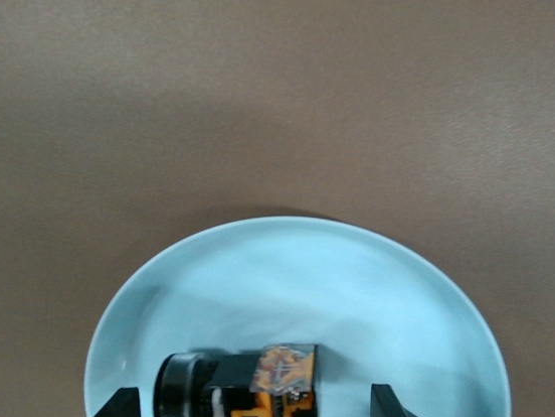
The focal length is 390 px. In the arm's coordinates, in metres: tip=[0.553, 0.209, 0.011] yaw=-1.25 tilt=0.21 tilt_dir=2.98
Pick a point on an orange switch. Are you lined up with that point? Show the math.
Orange switch: pixel (264, 407)
Spot straight below the gripper: (258, 393)
Gap right in the image ≈ 0.005 m
Gap up in the image ≈ 0.006 m (measured parallel to the ground, though from here the point appears below the landing spot)
Image right, in the arm's axes = (cos(yaw), sin(yaw)) = (cos(-1.25), sin(-1.25)) = (0.315, -0.949)
Image up, in the arm's axes = (-sin(yaw), cos(yaw)) = (0.949, 0.315)
Move = gap right × image right + gap up × image up = 0.005 × (0.315, -0.949) + 0.006 × (0.949, 0.315) = (0.007, -0.003) m
New position = tip + move = (0.553, 0.209) + (0.007, -0.003) = (0.560, 0.206) m
Length of the move = √(0.007² + (-0.003)²) = 0.008 m
Lined up (within 0.02 m)? 0.008 < 0.02, so yes
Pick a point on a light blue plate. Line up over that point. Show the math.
Light blue plate: pixel (360, 292)
Spot straight below the gripper: (258, 393)
Gap right in the image ≈ 0.043 m
Gap up in the image ≈ 0.038 m
Image right, in the arm's axes = (cos(yaw), sin(yaw)) = (cos(-1.25), sin(-1.25)) = (0.315, -0.949)
Image up, in the arm's axes = (-sin(yaw), cos(yaw)) = (0.949, 0.315)
Move = gap right × image right + gap up × image up = 0.043 × (0.315, -0.949) + 0.038 × (0.949, 0.315) = (0.050, -0.029) m
New position = tip + move = (0.553, 0.209) + (0.050, -0.029) = (0.603, 0.180) m
Length of the move = √(0.050² + (-0.029)²) = 0.058 m
Lined up before moving (within 0.02 m)? 0.058 ≥ 0.02, so no
